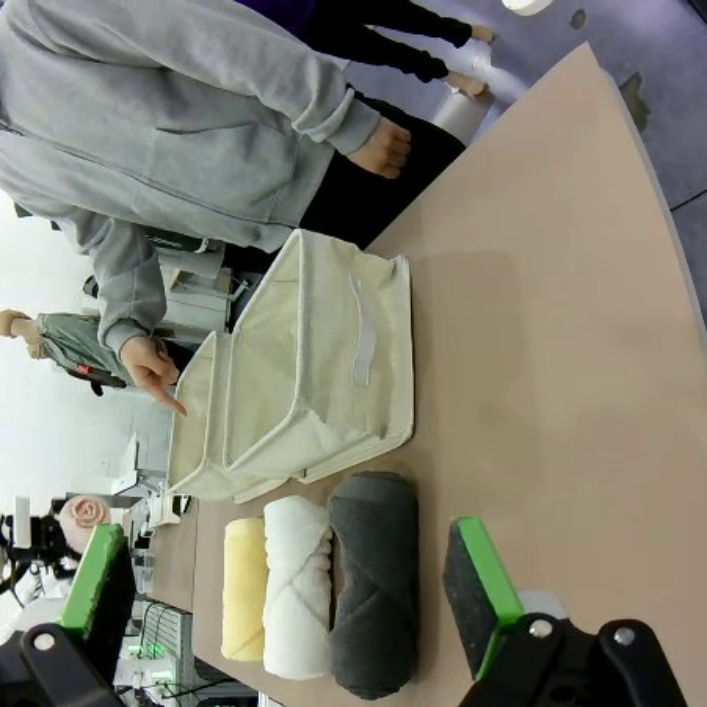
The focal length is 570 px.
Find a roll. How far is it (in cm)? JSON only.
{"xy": [300, 536], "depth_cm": 63.9}
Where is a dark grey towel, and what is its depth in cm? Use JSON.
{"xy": [372, 508], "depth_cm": 50.8}
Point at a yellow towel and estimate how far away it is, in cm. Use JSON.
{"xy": [243, 594], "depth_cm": 78.6}
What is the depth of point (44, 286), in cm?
618.2
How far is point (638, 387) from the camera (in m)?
0.328
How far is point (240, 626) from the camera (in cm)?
77.2
